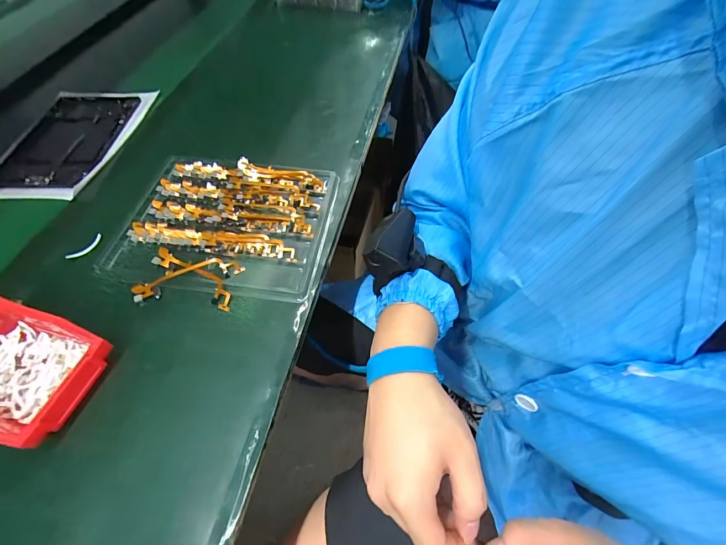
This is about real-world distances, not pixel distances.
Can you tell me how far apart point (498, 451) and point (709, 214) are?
12.69 inches

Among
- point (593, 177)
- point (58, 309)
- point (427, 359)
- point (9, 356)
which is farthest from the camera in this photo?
point (58, 309)

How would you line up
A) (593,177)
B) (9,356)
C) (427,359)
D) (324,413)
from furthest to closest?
(324,413) > (9,356) > (427,359) > (593,177)

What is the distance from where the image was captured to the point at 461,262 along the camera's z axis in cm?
33.4

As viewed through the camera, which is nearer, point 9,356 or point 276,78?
point 9,356

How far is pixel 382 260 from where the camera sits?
284 millimetres

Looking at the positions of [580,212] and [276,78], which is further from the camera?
[276,78]

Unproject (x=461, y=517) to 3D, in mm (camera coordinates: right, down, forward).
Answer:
(63, 157, 219)

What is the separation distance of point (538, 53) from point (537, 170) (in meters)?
0.07

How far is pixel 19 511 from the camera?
0.30m

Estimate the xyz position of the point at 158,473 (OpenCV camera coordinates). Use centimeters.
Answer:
(-18.5, 18.2, 31.0)

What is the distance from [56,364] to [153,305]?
10.6cm

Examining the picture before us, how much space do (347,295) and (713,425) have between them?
1.512 feet

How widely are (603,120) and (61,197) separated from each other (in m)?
0.68

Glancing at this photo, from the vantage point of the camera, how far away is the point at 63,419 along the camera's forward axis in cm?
32.7

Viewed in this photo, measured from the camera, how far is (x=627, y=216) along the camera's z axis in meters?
0.19

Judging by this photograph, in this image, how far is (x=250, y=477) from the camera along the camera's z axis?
315 mm

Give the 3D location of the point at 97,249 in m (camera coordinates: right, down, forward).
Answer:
(-0.357, -0.031, 0.461)

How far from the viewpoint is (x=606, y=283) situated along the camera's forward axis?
20.6 centimetres

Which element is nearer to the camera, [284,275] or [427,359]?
[427,359]

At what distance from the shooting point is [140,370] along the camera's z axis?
36.4cm

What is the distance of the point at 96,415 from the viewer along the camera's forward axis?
0.34 m

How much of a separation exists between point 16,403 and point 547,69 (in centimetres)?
54.2
